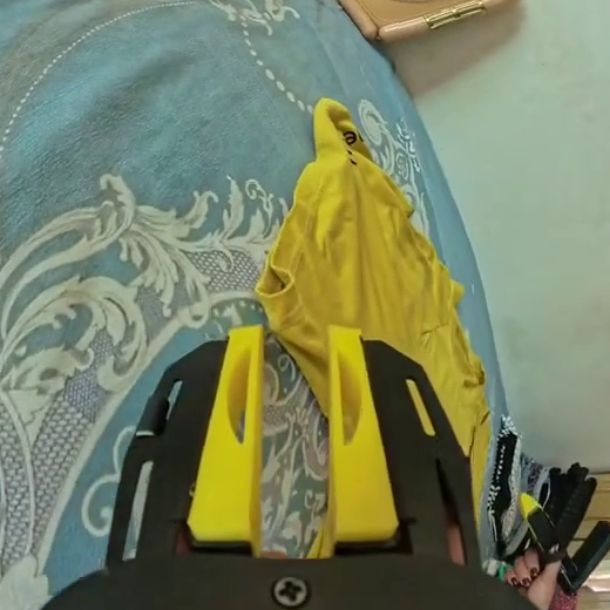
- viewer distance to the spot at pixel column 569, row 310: 102.0 cm.
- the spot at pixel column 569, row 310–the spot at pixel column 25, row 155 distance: 145.9 cm.
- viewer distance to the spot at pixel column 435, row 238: 70.7 cm.
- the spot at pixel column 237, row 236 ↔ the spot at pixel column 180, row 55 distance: 17.8 cm.
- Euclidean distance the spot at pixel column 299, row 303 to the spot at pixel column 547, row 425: 187.2 cm.
